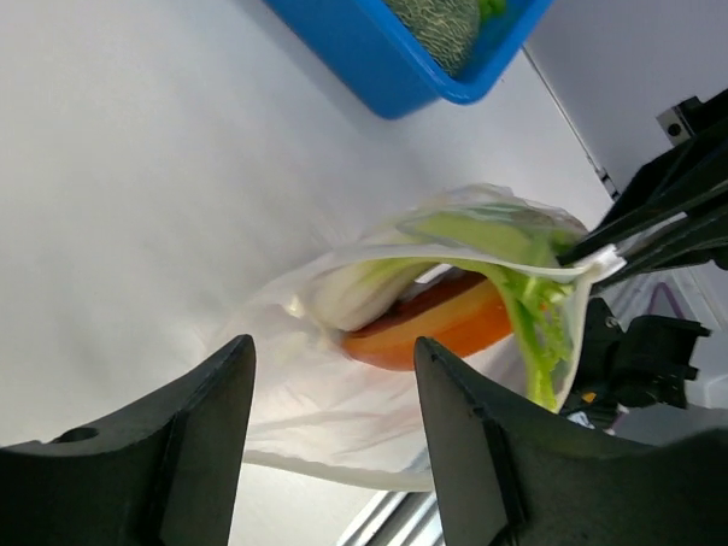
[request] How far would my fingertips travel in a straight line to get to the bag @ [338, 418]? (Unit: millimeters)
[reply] About 313 mm from the bag @ [338, 418].
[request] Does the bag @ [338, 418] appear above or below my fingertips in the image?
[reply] The bag @ [338, 418] appears below the fingertips in the image.
